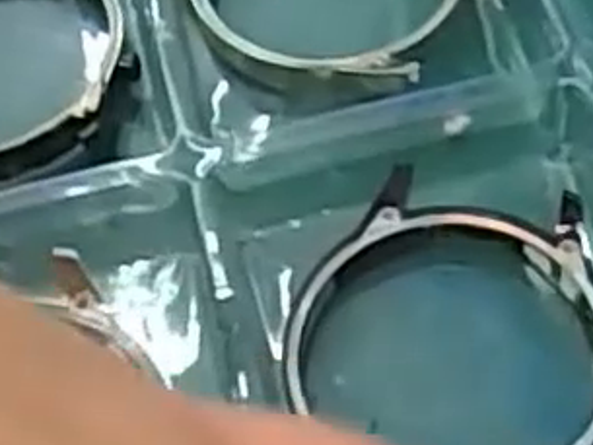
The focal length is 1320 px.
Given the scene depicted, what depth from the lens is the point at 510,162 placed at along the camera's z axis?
202mm

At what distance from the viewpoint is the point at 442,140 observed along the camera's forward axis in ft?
0.672

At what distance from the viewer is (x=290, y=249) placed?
0.653 ft

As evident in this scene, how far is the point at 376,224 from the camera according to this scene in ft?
0.625

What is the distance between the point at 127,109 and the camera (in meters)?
0.219

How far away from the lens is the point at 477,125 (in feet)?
0.674

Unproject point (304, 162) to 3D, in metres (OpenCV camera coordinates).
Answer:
(0.001, -0.009, 0.205)

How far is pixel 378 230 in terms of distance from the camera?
0.625 feet

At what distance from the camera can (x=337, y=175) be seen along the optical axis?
20.4cm

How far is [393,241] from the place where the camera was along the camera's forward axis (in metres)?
0.190
